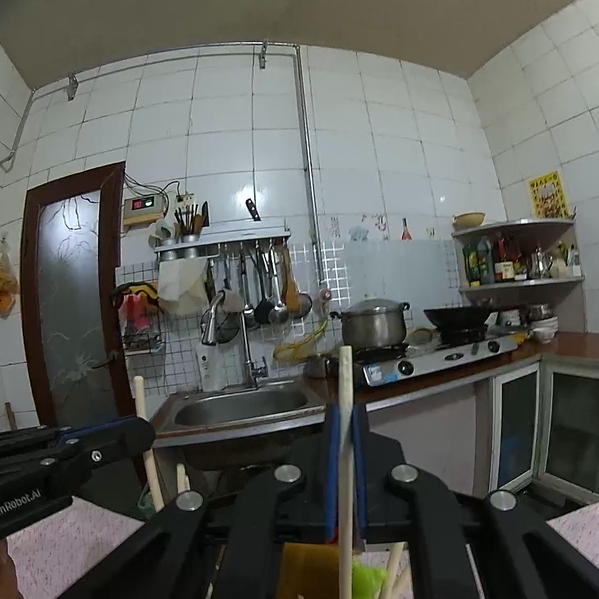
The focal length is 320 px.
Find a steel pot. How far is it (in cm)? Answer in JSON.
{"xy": [372, 323], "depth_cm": 113.3}
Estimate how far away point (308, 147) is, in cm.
140.6
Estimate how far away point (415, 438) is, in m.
1.052
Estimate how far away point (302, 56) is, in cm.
138.4
